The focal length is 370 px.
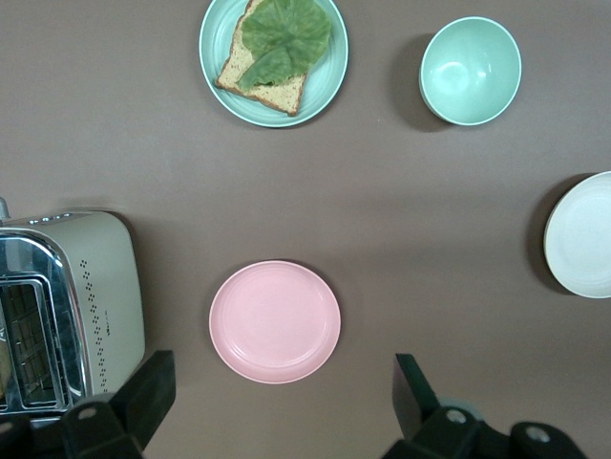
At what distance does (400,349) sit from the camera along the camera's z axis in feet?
1.970

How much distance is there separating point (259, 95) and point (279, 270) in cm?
25.2

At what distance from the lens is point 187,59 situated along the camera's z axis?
508mm

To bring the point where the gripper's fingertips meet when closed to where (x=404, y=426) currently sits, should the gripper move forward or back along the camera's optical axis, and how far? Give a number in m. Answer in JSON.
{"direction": "back", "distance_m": 0.030}

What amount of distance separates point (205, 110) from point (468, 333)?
0.533 meters

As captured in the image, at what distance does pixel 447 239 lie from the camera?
22.50 inches

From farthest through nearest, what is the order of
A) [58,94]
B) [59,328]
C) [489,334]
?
1. [489,334]
2. [58,94]
3. [59,328]

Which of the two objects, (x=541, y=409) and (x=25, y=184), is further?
(x=541, y=409)

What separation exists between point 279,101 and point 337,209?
17.4 centimetres

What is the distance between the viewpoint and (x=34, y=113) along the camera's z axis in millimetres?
509

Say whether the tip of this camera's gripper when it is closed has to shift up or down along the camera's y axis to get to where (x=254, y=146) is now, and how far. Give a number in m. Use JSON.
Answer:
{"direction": "up", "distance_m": 0.187}

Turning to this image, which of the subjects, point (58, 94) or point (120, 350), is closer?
point (120, 350)

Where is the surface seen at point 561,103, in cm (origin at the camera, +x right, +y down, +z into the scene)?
(37.6, -19.2, 54.4)

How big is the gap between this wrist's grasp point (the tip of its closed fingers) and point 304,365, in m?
0.444

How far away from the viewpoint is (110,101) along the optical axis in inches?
20.14

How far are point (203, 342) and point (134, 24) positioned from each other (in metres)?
0.469

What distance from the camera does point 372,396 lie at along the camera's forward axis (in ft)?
2.011

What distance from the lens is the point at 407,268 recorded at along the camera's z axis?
0.577m

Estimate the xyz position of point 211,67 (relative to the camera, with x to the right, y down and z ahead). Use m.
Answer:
(-0.131, -0.224, 0.496)

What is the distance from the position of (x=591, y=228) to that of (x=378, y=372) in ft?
1.332

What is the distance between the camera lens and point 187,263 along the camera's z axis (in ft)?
1.831

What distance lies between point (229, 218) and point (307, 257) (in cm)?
13.1

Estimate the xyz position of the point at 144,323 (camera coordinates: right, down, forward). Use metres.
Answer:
(-0.254, 0.139, 0.571)

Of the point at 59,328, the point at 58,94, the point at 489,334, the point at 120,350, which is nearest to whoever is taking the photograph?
the point at 59,328

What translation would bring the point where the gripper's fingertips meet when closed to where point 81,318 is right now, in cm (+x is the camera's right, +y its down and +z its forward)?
(-23.2, 2.9, 22.8)

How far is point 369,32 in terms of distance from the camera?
1.685 feet

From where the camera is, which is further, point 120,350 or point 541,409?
point 541,409
